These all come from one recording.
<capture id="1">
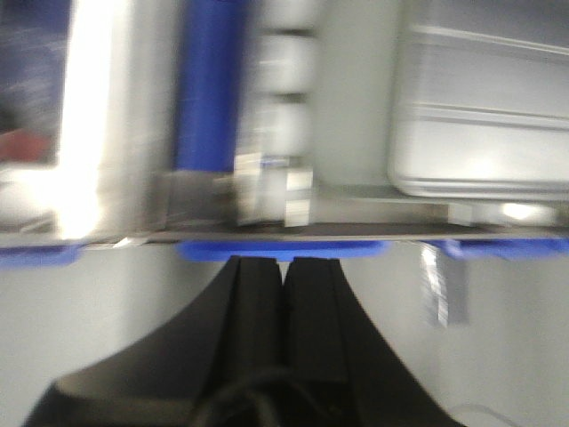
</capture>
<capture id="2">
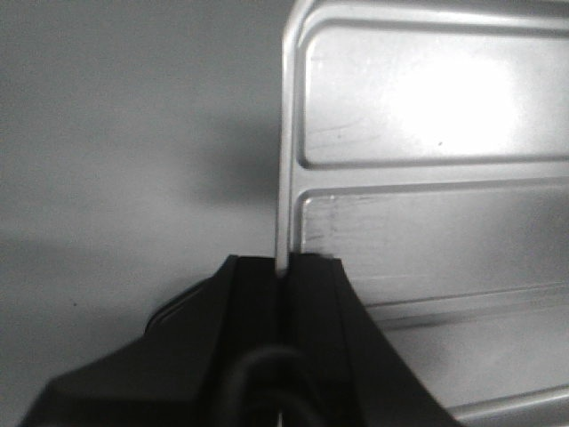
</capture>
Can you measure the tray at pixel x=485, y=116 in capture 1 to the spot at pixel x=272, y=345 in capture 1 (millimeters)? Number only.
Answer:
263
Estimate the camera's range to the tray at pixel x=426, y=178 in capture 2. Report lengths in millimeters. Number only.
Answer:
143
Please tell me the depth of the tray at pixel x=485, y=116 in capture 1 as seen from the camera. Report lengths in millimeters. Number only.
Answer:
289
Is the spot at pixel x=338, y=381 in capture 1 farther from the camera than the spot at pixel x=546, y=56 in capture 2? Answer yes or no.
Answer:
No
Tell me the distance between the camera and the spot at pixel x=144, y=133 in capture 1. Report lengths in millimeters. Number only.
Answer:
265
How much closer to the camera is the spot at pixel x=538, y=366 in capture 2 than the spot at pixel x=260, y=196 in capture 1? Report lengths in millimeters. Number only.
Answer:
97
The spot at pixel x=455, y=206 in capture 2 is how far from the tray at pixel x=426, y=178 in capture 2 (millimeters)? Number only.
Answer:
15
